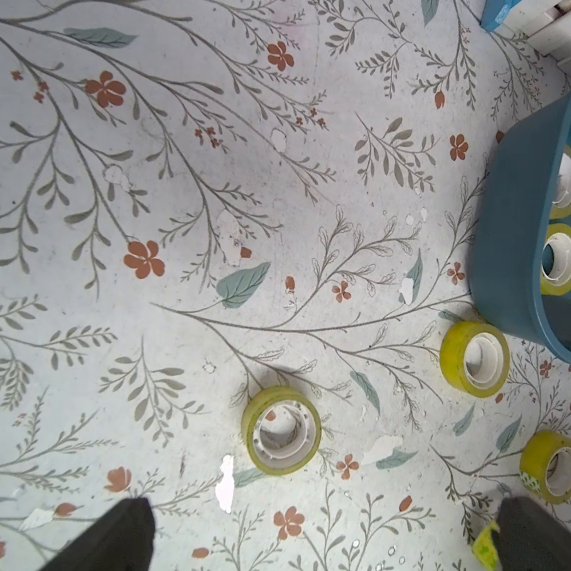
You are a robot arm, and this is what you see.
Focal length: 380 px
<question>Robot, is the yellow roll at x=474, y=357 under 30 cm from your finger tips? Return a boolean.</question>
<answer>true</answer>
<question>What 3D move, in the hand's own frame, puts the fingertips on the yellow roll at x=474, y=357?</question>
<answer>right by 9.8 cm, then down by 6.7 cm, then forward by 16.2 cm</answer>
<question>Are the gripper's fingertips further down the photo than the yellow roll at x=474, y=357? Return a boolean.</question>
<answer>true</answer>
